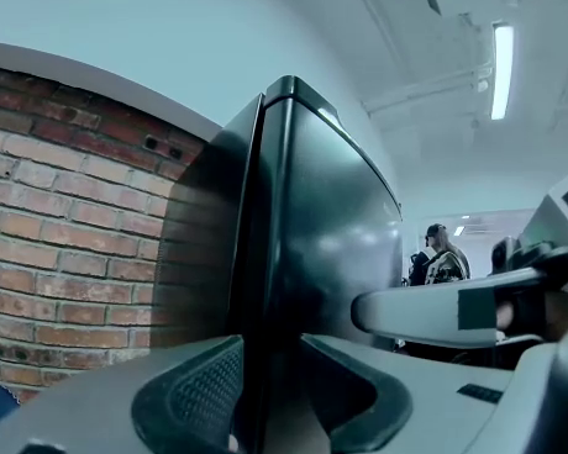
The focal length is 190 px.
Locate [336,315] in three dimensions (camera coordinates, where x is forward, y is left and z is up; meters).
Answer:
(0.137, -0.042, -0.069)

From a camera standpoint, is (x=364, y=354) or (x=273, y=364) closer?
(x=364, y=354)

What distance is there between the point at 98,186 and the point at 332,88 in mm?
1431

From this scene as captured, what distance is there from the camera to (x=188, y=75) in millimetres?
393

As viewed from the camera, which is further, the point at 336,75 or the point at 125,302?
the point at 336,75

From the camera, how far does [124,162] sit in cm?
38.0

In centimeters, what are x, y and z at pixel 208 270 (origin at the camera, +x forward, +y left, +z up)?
(14.7, 6.4, -3.7)

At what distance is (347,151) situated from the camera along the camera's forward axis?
171 mm

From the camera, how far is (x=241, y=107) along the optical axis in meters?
0.527

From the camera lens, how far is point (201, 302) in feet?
0.473

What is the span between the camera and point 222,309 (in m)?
0.125

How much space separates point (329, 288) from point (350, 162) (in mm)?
117

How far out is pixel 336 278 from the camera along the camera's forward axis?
0.468ft

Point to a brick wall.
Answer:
[20,247]

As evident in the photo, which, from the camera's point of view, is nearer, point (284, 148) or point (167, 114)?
point (284, 148)

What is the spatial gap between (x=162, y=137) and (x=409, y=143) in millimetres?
3134

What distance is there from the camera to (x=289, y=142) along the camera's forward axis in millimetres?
132

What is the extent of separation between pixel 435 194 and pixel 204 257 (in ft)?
11.275
